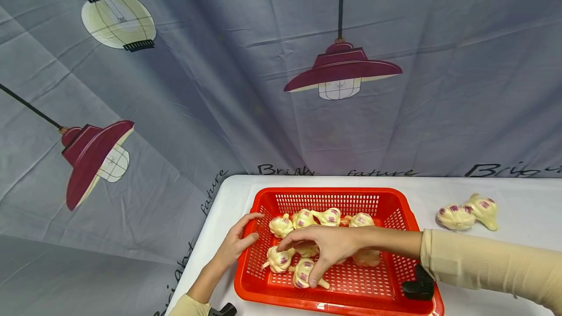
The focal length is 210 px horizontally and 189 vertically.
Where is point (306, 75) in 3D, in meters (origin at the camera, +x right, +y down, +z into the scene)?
(0.059, -0.168, 0.384)

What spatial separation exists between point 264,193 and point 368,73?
1.221 feet

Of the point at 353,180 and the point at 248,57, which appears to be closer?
the point at 248,57

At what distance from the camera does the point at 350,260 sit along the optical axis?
0.483 m

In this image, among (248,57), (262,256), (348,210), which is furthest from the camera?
(348,210)

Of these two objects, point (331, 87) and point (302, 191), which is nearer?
point (331, 87)

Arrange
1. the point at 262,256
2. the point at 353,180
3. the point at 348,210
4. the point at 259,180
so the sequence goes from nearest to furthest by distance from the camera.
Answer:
the point at 262,256 → the point at 348,210 → the point at 353,180 → the point at 259,180

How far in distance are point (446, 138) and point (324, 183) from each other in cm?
30.8

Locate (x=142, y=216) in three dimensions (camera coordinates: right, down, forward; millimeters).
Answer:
(-261, 129, 412)

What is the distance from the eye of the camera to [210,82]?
0.424 m

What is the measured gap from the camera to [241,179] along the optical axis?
725 mm

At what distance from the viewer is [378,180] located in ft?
1.984

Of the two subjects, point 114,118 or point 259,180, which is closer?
point 114,118

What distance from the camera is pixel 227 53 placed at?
38.4 cm

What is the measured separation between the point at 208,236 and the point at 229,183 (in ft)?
0.662

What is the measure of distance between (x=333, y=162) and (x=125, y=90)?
0.523 m

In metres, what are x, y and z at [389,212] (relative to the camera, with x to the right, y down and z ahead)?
(0.270, 0.144, 0.491)

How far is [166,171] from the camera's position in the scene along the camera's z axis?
495 mm

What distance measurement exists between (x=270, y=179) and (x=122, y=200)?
16.15 inches

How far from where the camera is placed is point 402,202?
44.4cm

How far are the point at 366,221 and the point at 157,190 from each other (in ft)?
1.550

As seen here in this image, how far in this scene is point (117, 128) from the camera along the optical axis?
38.1 centimetres

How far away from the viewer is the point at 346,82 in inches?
15.25
